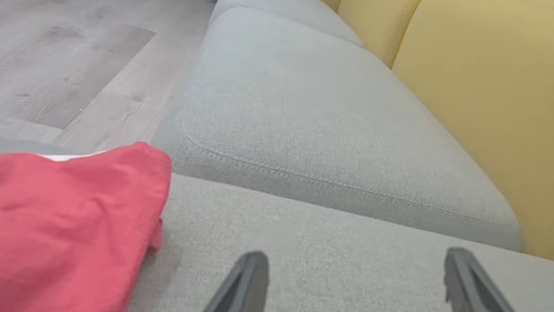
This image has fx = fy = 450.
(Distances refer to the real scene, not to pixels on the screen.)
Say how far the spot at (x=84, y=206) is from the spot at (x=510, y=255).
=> The distance is about 40.3 cm.
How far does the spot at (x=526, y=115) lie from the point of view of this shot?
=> About 78.8 cm.
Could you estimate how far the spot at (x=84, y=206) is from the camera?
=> Roughly 27.0 cm from the viewpoint.
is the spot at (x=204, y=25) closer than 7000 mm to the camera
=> yes
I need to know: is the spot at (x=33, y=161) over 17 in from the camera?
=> no
